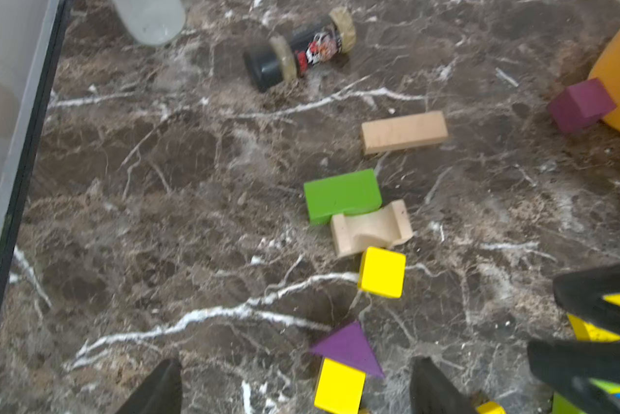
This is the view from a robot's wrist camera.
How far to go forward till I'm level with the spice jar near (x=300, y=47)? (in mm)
267
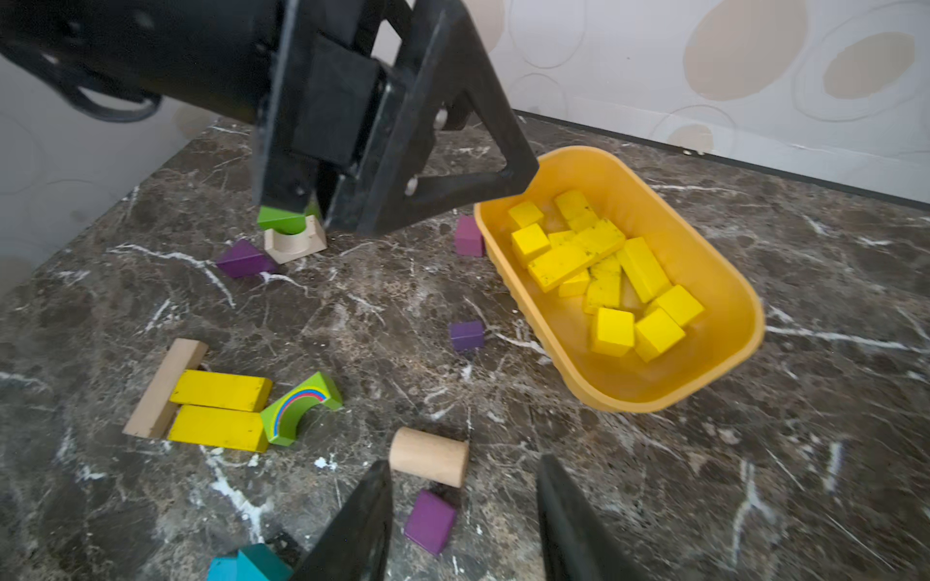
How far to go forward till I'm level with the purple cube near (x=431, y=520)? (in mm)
77
